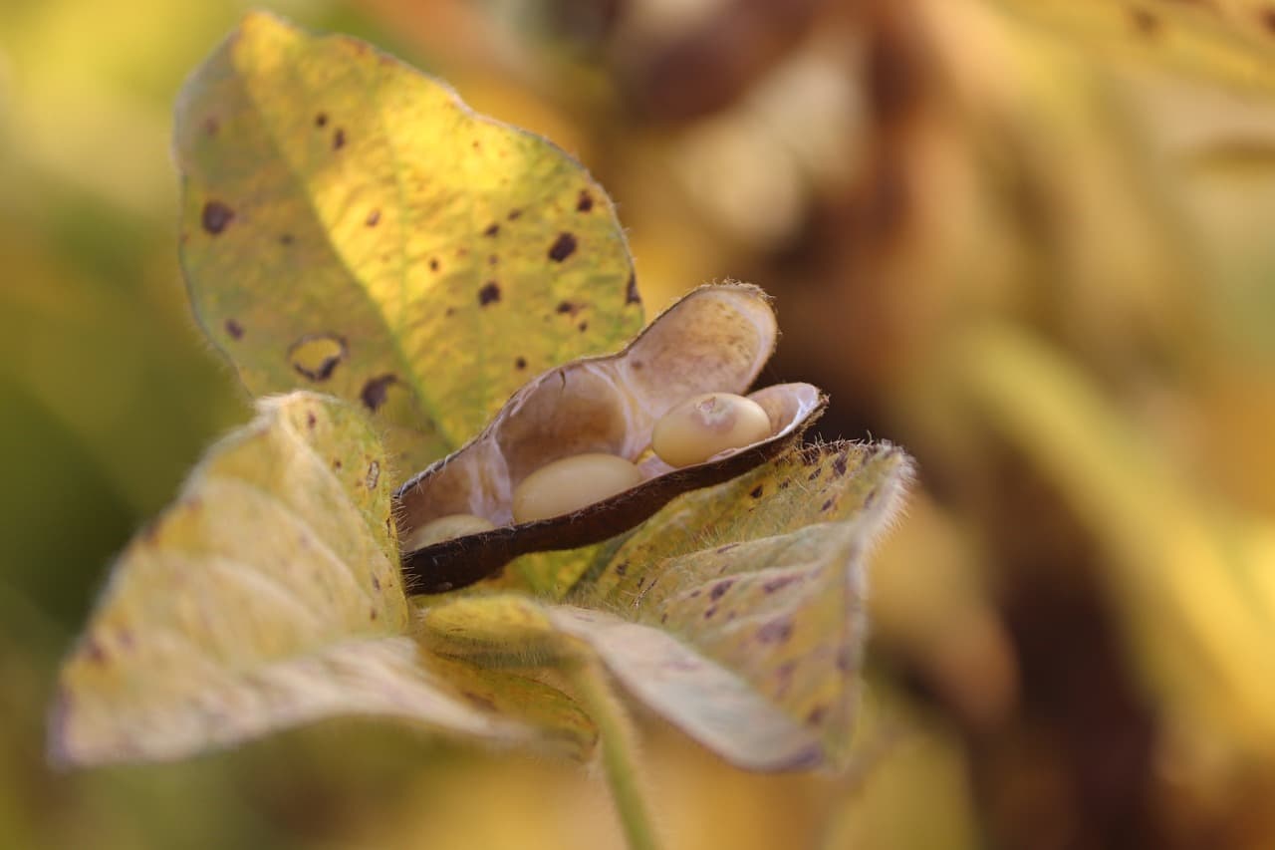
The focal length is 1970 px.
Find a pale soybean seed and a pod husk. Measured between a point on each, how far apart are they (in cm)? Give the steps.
Pale soybean seed: at (572, 485), depth ≈ 15.8 cm
Pod husk: at (602, 425), depth ≈ 16.4 cm
Difference across the image ≈ 0.5 cm
Depth difference = 16.4 − 15.8 = 0.6 cm
Total distance = √(difference across the image² + depth difference²) = √(0.5² + 0.6²) = 0.8 cm
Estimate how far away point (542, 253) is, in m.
0.174
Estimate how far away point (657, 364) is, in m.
0.165
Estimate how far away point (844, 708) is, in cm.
12.2
